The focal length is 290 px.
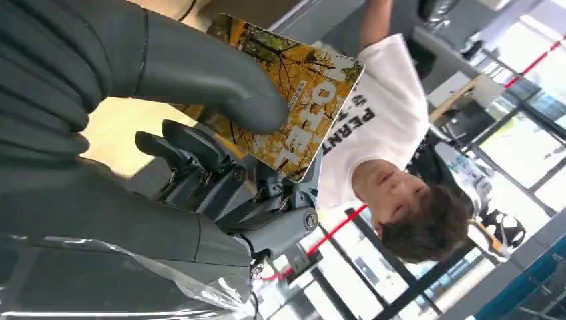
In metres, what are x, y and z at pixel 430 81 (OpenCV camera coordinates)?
(1.190, -0.652, 2.320)

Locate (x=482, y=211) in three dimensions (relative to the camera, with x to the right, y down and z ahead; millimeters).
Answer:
(1143, 284, 1641)

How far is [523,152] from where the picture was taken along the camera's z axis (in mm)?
4193

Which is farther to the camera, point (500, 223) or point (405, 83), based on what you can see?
point (500, 223)

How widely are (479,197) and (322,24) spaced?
1513 millimetres

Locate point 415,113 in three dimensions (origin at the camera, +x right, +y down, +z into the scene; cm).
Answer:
(36.7, -13.5, 79.9)

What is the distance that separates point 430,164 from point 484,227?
461 millimetres

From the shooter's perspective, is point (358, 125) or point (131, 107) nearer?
point (131, 107)

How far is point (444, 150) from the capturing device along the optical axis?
1.691 meters

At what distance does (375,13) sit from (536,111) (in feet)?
16.303

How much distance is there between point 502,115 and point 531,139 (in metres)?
0.510

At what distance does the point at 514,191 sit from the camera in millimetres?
4101

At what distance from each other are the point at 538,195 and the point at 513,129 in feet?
3.306

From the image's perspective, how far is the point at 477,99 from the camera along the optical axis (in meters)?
2.375

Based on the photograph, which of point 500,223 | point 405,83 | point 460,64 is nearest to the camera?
point 405,83

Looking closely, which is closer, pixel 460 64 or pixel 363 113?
pixel 363 113

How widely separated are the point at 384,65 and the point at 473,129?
214.8 centimetres

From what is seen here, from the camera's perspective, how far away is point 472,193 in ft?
5.365

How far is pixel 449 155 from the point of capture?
5.524ft

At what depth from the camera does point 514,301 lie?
2915 millimetres

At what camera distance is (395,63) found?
2.589 ft

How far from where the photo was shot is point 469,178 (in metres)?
1.654

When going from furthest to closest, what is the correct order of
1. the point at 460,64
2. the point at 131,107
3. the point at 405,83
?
the point at 460,64 → the point at 405,83 → the point at 131,107
